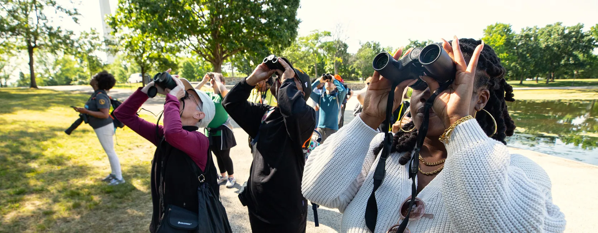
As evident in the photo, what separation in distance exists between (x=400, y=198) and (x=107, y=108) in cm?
508

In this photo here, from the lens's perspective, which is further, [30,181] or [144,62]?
[144,62]

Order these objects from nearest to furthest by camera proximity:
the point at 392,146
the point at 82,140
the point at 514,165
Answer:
the point at 514,165 → the point at 392,146 → the point at 82,140

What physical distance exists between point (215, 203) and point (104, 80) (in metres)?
3.76

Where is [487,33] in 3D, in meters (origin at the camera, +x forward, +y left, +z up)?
(45.88, -31.15, 13.70)

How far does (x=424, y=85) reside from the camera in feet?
4.40

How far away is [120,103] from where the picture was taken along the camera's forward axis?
5.07 m

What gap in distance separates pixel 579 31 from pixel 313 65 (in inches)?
1579

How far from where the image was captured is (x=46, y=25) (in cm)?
2297

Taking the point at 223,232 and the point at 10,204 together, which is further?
the point at 10,204

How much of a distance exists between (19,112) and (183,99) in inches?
515

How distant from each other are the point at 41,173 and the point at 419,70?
6.81 metres

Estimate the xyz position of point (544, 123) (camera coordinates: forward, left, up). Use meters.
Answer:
(11.13, -9.86, -0.27)

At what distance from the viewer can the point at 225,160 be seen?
4.75 meters

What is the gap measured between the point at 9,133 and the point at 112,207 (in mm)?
6494

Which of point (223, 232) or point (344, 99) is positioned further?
point (344, 99)

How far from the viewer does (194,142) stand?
244cm

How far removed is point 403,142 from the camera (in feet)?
4.63

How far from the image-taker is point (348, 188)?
136cm

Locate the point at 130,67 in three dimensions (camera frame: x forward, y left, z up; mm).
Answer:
(62219, 37838, 10874)

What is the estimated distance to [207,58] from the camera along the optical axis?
1452 cm

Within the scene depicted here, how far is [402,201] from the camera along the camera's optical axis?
3.99 feet

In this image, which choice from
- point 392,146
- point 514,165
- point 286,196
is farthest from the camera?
point 286,196
